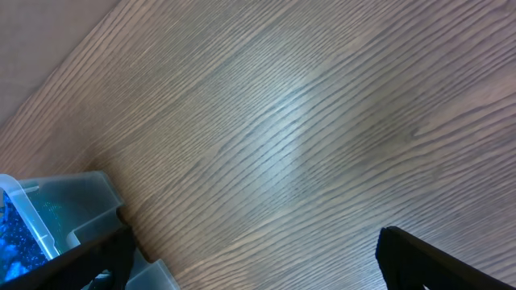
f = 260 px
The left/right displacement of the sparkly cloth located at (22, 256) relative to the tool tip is 275 millimetres left.
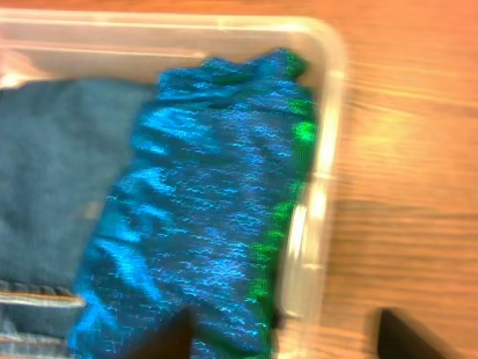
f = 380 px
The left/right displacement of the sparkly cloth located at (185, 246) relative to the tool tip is 65 millimetres left.
